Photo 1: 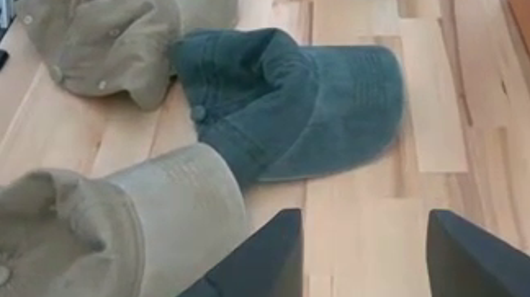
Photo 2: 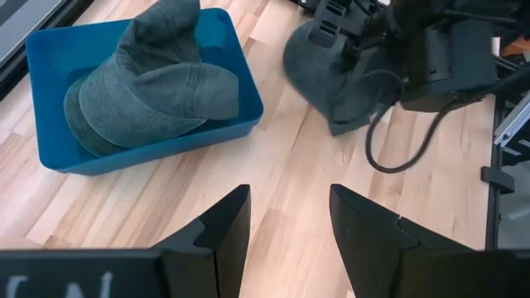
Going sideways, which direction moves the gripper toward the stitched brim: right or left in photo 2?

left

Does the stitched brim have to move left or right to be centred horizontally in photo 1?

left

